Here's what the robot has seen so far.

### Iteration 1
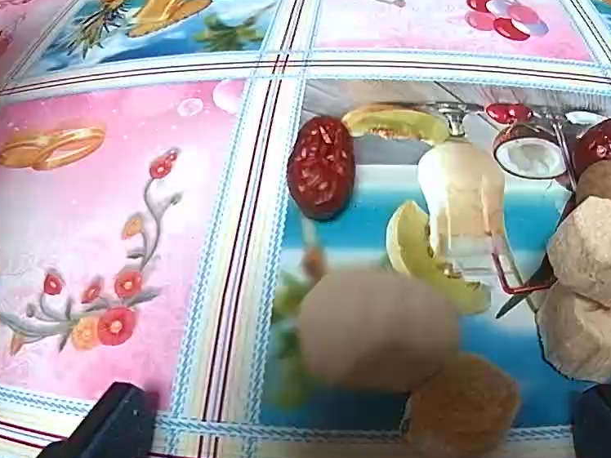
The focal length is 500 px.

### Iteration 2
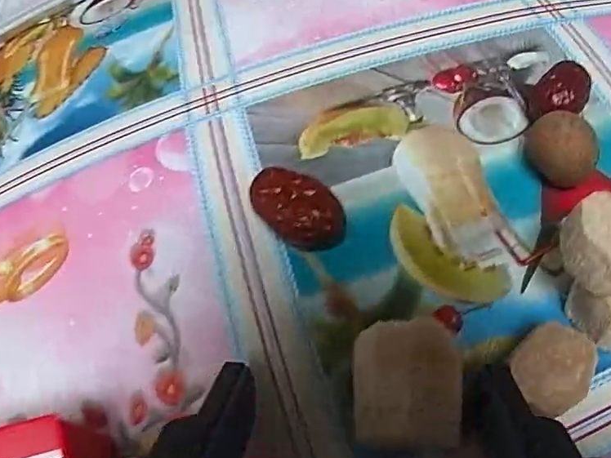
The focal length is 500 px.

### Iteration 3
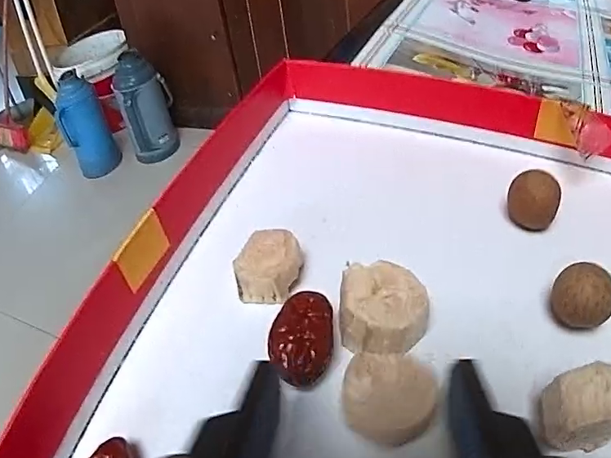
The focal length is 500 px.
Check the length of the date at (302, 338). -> 0.03 meters
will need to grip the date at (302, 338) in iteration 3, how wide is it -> 0.02 meters
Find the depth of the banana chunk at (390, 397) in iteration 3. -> 0.13 meters
